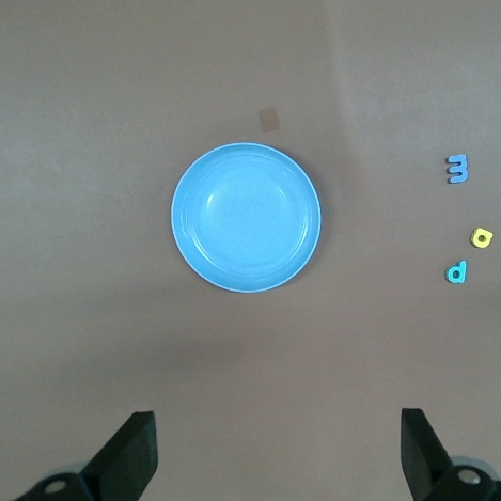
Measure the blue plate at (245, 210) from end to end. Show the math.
Physical size ≈ 19.8 cm
Opposite edges: (171, 217), (321, 217)
Apparent size = 321 - 171 = 150 px
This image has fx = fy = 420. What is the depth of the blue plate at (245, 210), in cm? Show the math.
Distance from the camera = focal length * physical size / apparent size = 420 * 19.8 / 150 = 55.4 cm
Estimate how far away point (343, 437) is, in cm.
62.8
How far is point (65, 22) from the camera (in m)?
0.53
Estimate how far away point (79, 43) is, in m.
0.53
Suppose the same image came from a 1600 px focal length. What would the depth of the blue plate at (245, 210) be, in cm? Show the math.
Distance from the camera = focal length * physical size / apparent size = 1600 * 19.8 / 150 = 211.2 cm
